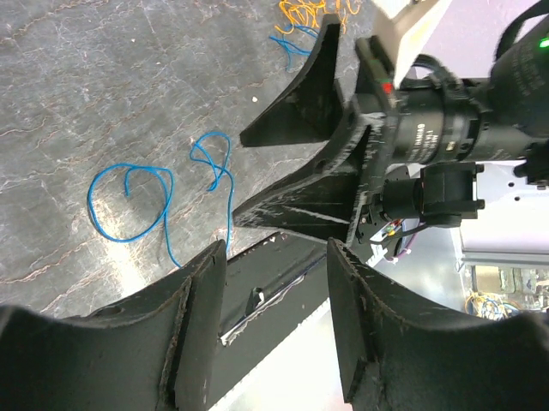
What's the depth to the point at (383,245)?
Roughly 21.5 inches.
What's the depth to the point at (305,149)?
Roughly 17.1 inches.
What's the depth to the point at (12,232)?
Roughly 8.8 inches.
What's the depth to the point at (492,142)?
Roughly 8.1 inches.
